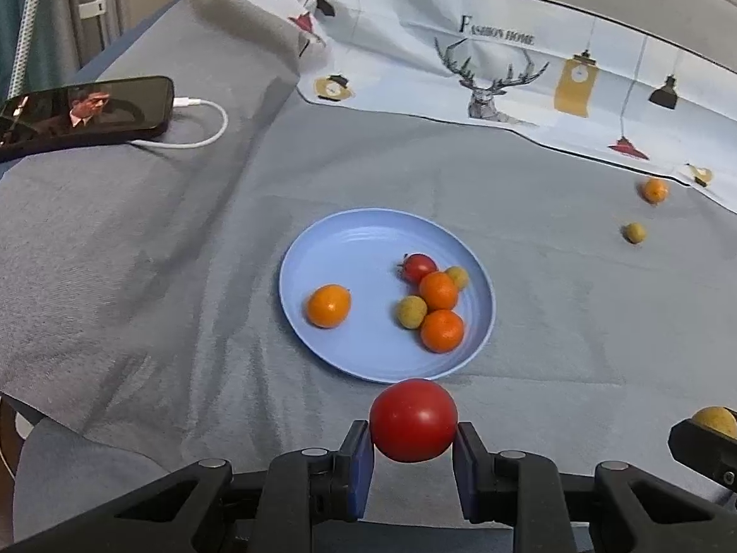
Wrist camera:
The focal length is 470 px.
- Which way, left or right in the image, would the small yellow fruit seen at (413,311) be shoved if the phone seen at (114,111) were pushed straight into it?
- Right.
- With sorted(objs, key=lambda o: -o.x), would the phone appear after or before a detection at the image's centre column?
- After.
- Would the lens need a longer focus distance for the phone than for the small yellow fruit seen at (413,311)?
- No.
